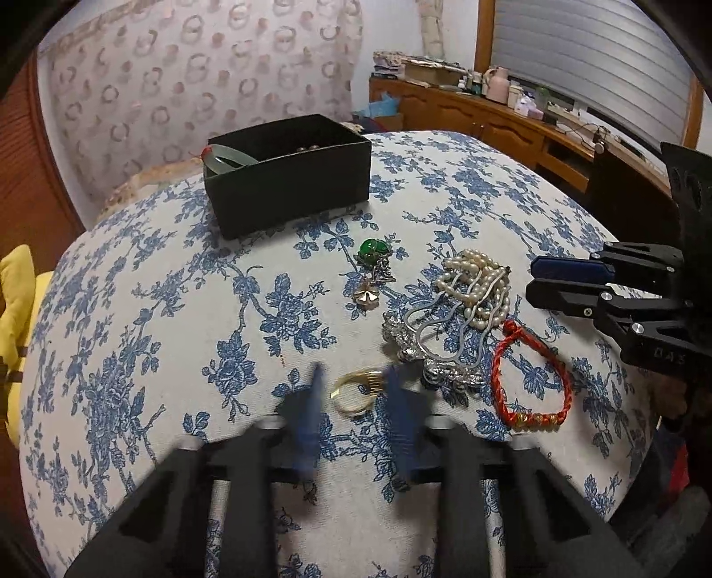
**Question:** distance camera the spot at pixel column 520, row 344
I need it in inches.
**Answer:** 5.6 inches

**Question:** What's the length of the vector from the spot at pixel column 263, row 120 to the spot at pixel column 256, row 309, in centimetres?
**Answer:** 205.0 centimetres

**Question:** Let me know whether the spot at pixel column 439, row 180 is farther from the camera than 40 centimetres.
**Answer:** no

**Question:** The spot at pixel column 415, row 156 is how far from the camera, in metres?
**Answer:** 0.307 metres

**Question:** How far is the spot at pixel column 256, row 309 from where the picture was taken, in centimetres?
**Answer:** 15.5 centimetres

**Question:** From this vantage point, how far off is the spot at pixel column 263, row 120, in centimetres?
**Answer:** 159.0 centimetres

